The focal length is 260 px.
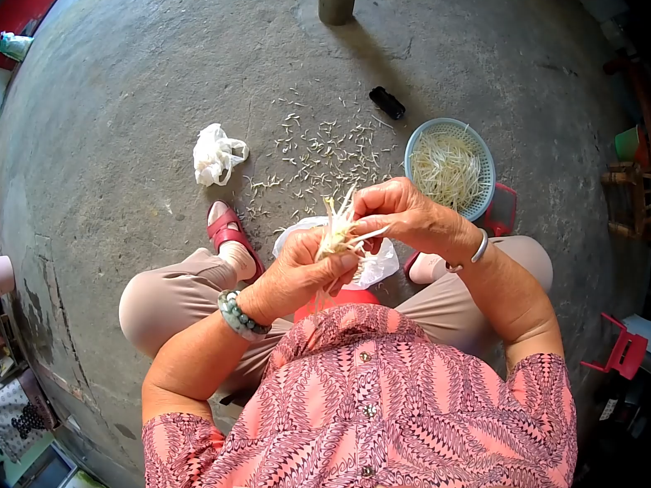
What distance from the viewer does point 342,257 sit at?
0.244 meters

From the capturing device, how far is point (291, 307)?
24.0 centimetres

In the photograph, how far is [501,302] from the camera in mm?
248

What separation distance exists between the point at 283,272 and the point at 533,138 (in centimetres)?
110.5

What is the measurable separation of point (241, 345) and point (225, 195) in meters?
0.528

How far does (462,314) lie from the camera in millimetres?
362

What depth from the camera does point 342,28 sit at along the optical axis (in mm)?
630

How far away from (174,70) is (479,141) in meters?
1.036

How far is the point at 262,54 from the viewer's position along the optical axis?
25.11 inches

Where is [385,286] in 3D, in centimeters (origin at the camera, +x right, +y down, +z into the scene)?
(17.8, 12.4, 72.9)

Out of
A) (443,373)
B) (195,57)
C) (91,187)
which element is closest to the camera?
(443,373)

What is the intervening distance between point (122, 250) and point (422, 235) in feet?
3.173

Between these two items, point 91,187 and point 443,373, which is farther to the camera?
point 91,187

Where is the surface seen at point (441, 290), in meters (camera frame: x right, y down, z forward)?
(0.199, 0.080, 0.401)

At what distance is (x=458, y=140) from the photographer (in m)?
0.633

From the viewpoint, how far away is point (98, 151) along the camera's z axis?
680mm

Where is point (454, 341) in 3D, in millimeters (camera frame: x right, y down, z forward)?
(224, 168, 375)

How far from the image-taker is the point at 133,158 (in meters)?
0.680

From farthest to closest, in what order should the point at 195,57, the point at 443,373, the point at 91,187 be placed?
the point at 91,187
the point at 195,57
the point at 443,373

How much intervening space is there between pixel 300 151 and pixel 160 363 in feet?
2.037

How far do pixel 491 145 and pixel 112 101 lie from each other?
148.6 cm

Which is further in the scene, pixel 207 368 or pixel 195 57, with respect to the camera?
pixel 195 57
